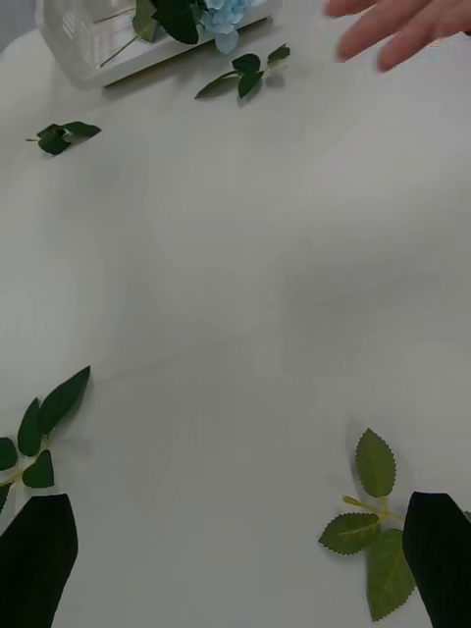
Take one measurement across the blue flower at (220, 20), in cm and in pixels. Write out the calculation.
Physical size ~ 5.2 cm
Endpoints: (202, 13), (235, 26)
Size in the image = sqrt((235 - 202)**2 + (26 - 13)**2) = 35 px
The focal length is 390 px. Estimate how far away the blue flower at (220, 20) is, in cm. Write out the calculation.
Distance = focal length * physical size / size in the image = 390 * 5.2 / 35 = 57.9 cm
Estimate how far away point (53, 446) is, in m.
0.376
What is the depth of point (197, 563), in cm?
29.6
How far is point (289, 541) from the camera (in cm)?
28.5
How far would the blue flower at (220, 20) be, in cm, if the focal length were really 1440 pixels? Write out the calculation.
Distance = focal length * physical size / size in the image = 1440 * 5.2 / 35 = 213.9 cm
